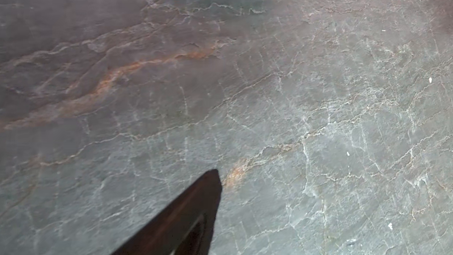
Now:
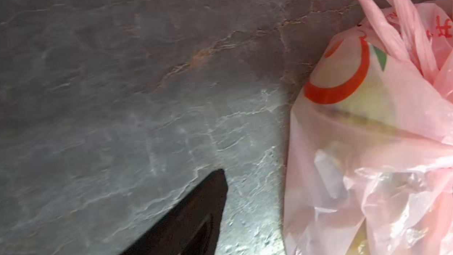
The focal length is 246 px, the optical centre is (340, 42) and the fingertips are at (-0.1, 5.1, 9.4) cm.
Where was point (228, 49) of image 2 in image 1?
[259, 166]
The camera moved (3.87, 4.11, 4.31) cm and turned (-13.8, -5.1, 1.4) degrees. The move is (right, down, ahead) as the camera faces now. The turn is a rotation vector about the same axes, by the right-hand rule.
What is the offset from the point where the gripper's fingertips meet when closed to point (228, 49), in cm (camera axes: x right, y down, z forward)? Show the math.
In image 1: (259, 166)
Lens distortion: small
Corrected for the turn = (259, 166) rotated by (13.8, 5.1, -1.4) degrees = (290, 98)
Parallax in x = 290 - 228 = 62 px
Pixels from centre = 290 - 340 = -50 px
Depth = (focal length * move right - pixels from centre * move ahead) / parallax = (246 * 3.87 - (-50) * 4.31) / 62 = (952.02 - (-215.5)) / 62 = 1167.52 / 62 = 18.8 cm
Right of the camera = (x - centre x) * depth / focal length = (228 - 340) * 18.8 / 246 = -8.6 cm
Down from the camera = (y - centre y) * depth / focal length = (49 - 42) * 18.8 / 246 = 0.5 cm
From the fingertips = (right, down, depth) - fingertips = (-8.6, 0.5, 18.8) - (-0.1, 5.1, 9.4) = (-8.5, -4.6, 9.4) cm
Between the fingers? no
